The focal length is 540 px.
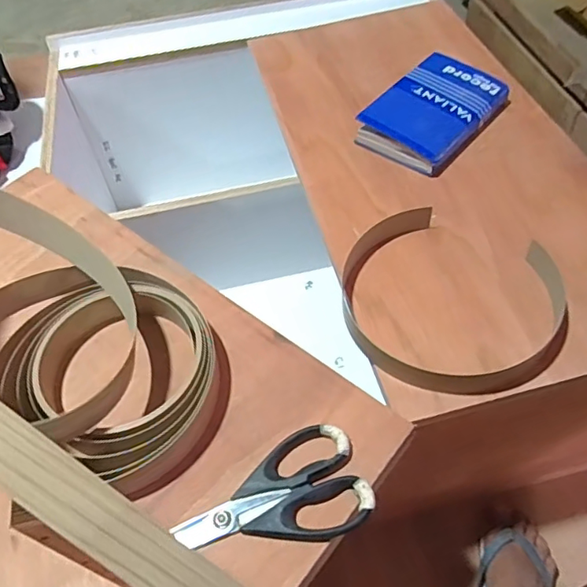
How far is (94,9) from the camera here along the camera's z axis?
2178 millimetres

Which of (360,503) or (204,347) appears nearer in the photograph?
(360,503)

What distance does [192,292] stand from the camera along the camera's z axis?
60.8 cm

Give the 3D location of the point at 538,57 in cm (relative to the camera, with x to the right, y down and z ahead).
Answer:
(74.4, -71.8, 164.4)

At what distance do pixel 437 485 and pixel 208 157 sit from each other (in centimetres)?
84.2

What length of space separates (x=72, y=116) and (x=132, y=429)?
0.857 metres

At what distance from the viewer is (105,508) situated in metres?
0.331

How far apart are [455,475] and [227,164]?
82.2 cm

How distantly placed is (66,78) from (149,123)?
0.184 meters

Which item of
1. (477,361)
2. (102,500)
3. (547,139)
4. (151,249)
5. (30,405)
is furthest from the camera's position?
(547,139)

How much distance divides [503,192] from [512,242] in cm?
9.6

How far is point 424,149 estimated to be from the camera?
75.2 cm

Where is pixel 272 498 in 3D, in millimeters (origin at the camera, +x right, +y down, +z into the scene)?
(-18, 175, 462)

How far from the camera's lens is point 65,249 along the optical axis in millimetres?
565

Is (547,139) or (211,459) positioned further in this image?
(547,139)

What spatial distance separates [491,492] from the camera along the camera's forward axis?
84.0cm

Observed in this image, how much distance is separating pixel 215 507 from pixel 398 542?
1.534ft

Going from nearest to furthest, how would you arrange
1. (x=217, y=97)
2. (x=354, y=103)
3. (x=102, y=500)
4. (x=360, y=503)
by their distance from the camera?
1. (x=102, y=500)
2. (x=360, y=503)
3. (x=354, y=103)
4. (x=217, y=97)

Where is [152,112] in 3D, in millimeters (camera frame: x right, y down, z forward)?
(-303, -389, 1160)

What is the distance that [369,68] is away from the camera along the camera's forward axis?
38.37 inches

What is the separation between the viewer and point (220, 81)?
1.129 meters

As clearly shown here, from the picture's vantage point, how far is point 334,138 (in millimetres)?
829

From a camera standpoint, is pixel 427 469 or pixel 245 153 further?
pixel 245 153
